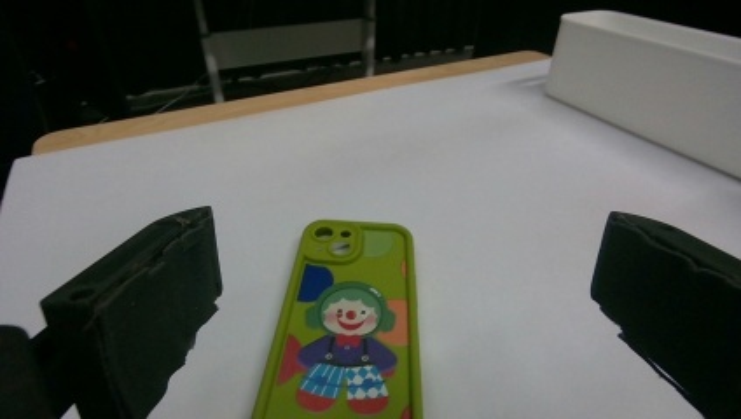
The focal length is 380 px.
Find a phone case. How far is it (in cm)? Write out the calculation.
Location: (343, 360)
Endpoints: (280, 319), (415, 319)
Apparent size = 415 - 280 = 135 px
Real size ≈ 7.2 cm
Depth = focal length * real size / apparent size = 380 * 7.2 / 135 = 20.3 cm
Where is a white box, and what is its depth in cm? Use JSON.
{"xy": [647, 72], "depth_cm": 38.5}
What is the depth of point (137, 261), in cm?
6.6
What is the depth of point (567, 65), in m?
0.457
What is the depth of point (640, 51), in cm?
38.4
